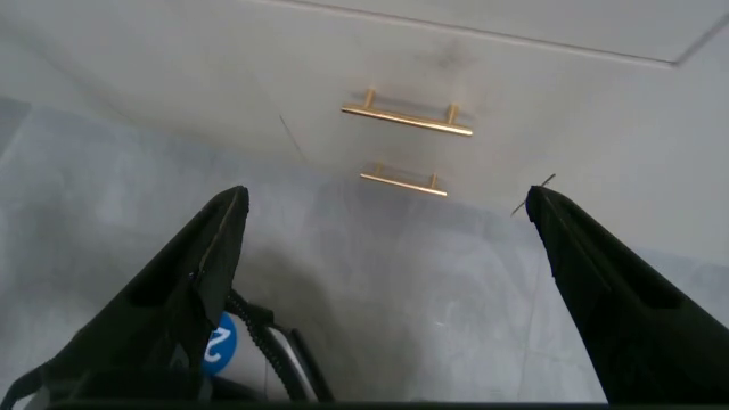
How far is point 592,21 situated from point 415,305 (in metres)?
0.649

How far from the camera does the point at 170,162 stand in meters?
0.933

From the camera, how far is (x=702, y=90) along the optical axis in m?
0.274

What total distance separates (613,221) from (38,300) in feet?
3.911

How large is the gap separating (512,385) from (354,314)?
343mm

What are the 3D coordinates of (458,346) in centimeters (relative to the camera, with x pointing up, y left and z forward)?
(-29.2, -19.5, 76.5)

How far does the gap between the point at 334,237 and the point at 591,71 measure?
639 millimetres

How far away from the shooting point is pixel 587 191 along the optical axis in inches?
18.68

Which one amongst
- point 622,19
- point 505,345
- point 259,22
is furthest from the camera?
point 505,345

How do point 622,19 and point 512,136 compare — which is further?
point 512,136

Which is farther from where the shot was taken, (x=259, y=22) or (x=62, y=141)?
(x=62, y=141)

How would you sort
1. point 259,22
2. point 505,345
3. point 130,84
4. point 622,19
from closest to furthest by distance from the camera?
point 622,19
point 259,22
point 130,84
point 505,345

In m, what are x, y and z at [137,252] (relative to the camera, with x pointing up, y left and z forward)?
(-0.112, 0.535, 0.876)

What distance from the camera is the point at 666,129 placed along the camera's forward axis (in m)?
0.322

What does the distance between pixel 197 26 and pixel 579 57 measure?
0.341 meters

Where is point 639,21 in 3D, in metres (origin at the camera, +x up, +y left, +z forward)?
(0.117, -0.175, 0.234)

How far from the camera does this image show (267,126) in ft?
1.825

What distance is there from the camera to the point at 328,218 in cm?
86.0

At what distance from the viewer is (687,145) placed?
337 millimetres

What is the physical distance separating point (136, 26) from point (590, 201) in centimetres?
58.5

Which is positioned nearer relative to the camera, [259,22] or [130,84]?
[259,22]

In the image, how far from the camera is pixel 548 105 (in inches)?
13.10

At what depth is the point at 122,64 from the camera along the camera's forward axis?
0.487 metres
